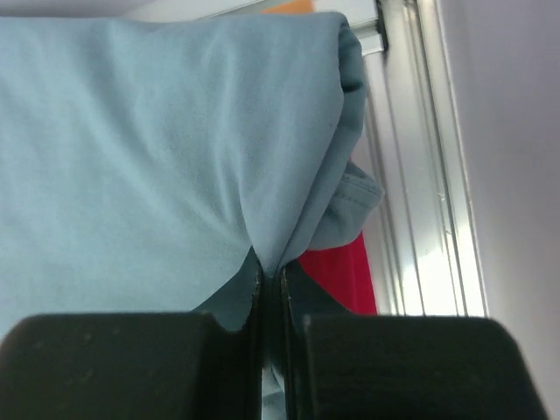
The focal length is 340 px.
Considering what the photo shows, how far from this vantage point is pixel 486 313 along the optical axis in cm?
18.7

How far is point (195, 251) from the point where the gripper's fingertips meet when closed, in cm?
3.6

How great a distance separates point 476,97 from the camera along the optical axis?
16.7cm

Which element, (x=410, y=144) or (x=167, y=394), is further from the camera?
(x=410, y=144)

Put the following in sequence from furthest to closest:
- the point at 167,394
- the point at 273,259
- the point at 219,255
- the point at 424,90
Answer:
the point at 424,90 > the point at 219,255 > the point at 273,259 > the point at 167,394

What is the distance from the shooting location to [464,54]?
6.75 inches

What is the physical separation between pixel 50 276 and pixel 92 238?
0.030 m

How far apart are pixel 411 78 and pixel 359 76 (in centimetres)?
8.6

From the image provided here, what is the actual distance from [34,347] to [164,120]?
5.33 inches

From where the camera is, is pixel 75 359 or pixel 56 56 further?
pixel 56 56

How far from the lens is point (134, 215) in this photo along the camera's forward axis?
162 millimetres

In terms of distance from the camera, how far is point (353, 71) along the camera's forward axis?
4.95 inches

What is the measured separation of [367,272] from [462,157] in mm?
80

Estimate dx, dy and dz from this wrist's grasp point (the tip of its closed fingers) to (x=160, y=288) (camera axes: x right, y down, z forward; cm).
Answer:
(-5.3, 1.7, 0.9)

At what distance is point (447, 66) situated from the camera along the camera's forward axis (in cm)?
18.1

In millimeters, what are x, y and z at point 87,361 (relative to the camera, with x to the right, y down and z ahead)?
(-18, 15, 32)

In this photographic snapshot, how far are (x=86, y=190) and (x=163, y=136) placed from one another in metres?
0.051

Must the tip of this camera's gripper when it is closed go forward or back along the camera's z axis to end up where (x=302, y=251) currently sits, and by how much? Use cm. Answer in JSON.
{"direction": "back", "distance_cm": 2.5}

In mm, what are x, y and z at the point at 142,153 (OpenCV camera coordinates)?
(-62, -26, 157)

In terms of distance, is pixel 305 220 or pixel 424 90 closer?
pixel 305 220

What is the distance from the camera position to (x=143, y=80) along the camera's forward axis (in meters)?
0.158

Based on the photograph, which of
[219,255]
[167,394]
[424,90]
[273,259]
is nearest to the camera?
[167,394]

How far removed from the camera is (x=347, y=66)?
12.6 cm

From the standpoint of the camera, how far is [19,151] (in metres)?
0.172

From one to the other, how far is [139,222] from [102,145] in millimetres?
42

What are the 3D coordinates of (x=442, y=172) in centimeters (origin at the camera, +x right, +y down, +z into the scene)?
(9.2, -2.0, 18.6)

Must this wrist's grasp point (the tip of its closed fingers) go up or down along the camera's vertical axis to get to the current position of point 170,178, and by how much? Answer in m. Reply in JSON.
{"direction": "up", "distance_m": 0.034}
